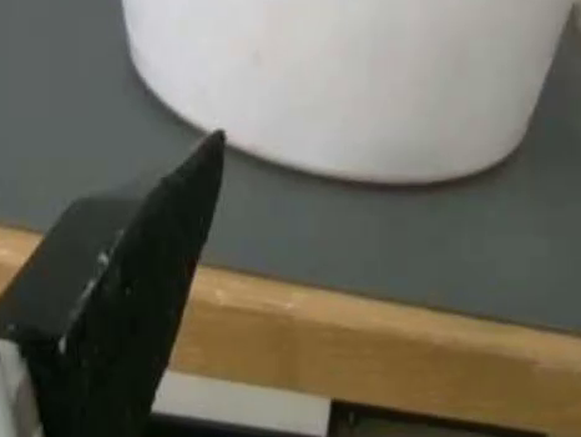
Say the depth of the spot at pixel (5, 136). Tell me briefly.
The spot at pixel (5, 136) sits 22.3 cm from the camera.

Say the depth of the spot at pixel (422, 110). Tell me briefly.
The spot at pixel (422, 110) sits 20.4 cm from the camera.

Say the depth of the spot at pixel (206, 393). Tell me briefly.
The spot at pixel (206, 393) sits 114.8 cm from the camera.

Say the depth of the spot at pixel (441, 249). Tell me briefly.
The spot at pixel (441, 249) sits 20.3 cm from the camera.

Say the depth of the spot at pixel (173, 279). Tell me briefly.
The spot at pixel (173, 279) sits 11.4 cm from the camera.

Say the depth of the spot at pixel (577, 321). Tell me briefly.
The spot at pixel (577, 321) sits 18.3 cm from the camera.

